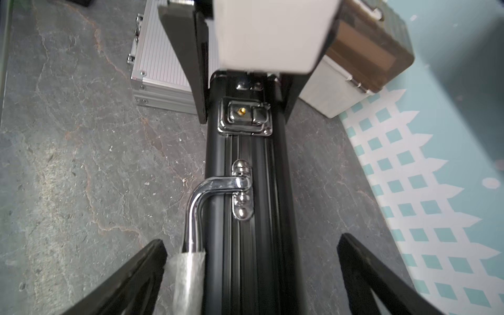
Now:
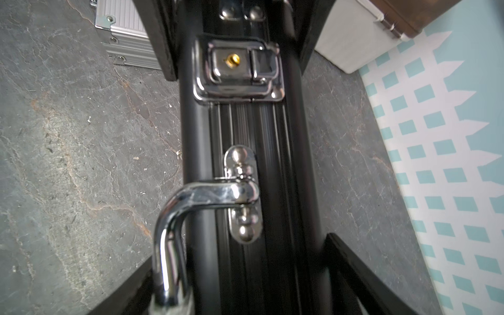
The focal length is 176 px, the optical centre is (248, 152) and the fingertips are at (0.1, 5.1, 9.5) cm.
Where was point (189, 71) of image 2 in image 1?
[215, 116]
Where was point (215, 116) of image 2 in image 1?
[228, 142]
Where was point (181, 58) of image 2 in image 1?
[211, 109]
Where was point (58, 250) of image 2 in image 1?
[65, 269]
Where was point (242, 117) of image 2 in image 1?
[245, 144]
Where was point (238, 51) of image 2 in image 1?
[245, 106]
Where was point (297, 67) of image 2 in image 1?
[282, 117]
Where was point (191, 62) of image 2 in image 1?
[217, 111]
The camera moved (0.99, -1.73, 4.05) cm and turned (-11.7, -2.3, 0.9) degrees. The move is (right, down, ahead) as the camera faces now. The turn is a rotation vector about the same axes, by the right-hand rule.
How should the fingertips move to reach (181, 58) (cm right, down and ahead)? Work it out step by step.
Same point in image 1: (211, 109)
Lens distortion: small
Corrected for the turn = (211, 109) rotated by (11.7, 2.3, -0.9) degrees = (215, 69)
Disparity in x = 215 − 181 = 34 px
Pixels from centre = 215 − 248 = -33 px
Depth = (focal length × move right − pixels from centre × move ahead) ÷ disparity = (176 × 0.99 − (-33) × 4.05) ÷ 34 = (174.24 − (-133.65)) ÷ 34 = 307.89 ÷ 34 = 9.1 cm
Right of the camera ≈ -3.4 cm
Down from the camera ≈ -4.5 cm
From the fingertips = (right, down, depth) − fingertips = (-3.4, -4.5, 9.1) − (0.1, 5.1, 9.5) = (-3.5, -9.6, -0.4) cm
Between the fingers? no
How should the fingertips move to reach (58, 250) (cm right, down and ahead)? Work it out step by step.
Same point in image 1: (65, 269)
Lens distortion: small
Corrected for the turn = (65, 269) rotated by (11.7, 2.3, -0.9) degrees = (98, 222)
Disparity in x = 98 − 58 = 40 px
Pixels from centre = 98 − 248 = -150 px
Depth = (focal length × move right − pixels from centre × move ahead) ÷ disparity = (176 × 0.99 − (-150) × 4.05) ÷ 40 = (174.24 − (-607.5)) ÷ 40 = 781.74 ÷ 40 = 19.5 cm
Right of the camera ≈ -21.1 cm
Down from the camera ≈ 10.1 cm
From the fingertips = (right, down, depth) − fingertips = (-21.1, 10.1, 19.5) − (0.1, 5.1, 9.5) = (-21.2, 5.0, 10.0) cm
Between the fingers? no
